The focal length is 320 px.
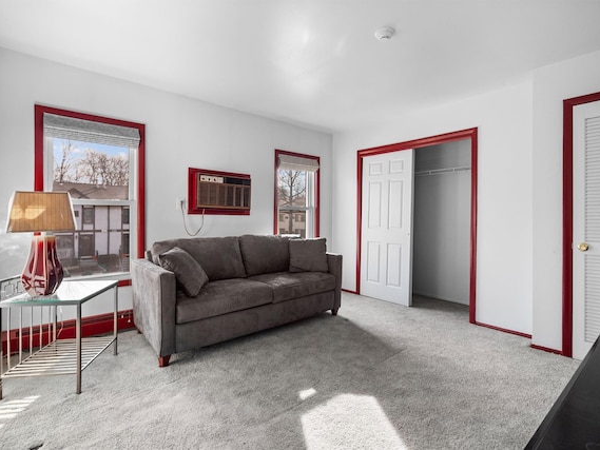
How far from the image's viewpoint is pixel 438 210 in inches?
190

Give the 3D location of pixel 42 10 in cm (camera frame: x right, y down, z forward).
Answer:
(-173, -145, 218)

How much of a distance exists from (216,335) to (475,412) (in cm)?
195

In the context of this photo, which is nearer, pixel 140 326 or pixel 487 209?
pixel 140 326

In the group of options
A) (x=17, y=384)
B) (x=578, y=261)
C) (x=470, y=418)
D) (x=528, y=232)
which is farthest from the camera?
(x=528, y=232)

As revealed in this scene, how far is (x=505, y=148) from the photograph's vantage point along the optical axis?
3372 millimetres

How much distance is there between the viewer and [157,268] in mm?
2680

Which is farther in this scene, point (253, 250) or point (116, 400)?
point (253, 250)

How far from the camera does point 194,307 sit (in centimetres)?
261

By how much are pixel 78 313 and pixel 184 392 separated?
2.77 ft

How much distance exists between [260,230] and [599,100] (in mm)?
3637

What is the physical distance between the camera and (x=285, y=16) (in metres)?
2.21

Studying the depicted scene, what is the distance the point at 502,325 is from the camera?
3.40m

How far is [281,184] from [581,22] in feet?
11.4

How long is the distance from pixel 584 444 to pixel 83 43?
3500mm

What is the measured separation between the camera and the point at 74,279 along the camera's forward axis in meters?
3.05

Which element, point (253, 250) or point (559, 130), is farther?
point (253, 250)

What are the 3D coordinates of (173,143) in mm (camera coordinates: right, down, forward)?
(-1412, -905, 3606)

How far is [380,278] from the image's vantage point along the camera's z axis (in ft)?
15.3

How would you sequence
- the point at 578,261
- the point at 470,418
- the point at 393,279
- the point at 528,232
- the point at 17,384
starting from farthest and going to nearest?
1. the point at 393,279
2. the point at 528,232
3. the point at 578,261
4. the point at 17,384
5. the point at 470,418

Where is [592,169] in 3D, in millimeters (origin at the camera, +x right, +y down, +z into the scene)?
(2368, -453, 2616)

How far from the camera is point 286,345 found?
2.92 metres

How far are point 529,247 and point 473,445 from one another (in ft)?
7.51
